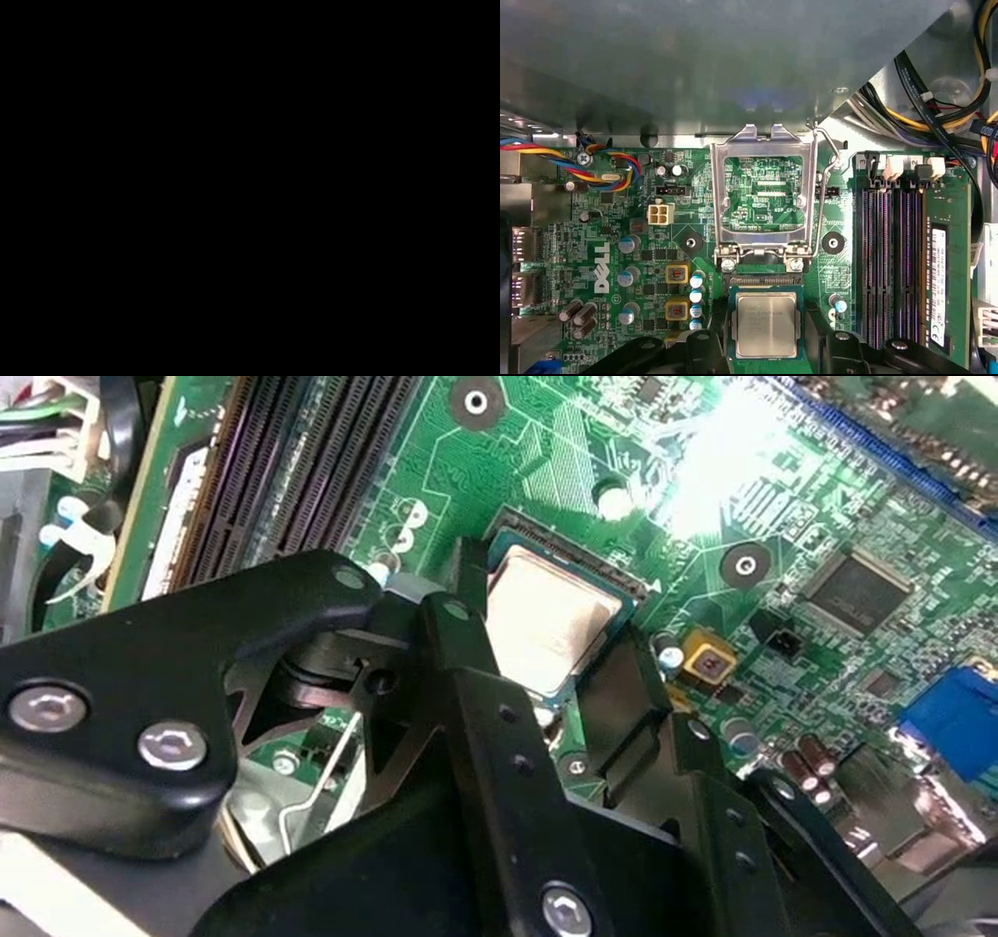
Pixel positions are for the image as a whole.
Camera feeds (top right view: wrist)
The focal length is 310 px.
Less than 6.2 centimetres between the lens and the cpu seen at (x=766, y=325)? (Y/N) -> N
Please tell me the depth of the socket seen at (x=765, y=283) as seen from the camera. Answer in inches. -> Depth: 6.1 inches.
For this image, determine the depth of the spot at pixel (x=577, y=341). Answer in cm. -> Estimated at 15.9 centimetres.
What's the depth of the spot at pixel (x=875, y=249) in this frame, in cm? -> That's 16.0 centimetres.
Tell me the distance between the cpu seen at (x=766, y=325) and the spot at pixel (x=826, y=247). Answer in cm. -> 5.1 centimetres or so.
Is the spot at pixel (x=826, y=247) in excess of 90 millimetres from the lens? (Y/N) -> Y
